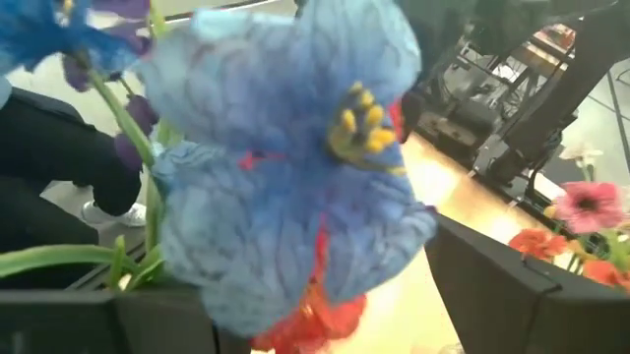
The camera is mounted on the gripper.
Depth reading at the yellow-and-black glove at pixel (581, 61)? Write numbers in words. not found
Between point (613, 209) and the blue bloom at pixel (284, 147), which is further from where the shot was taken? point (613, 209)
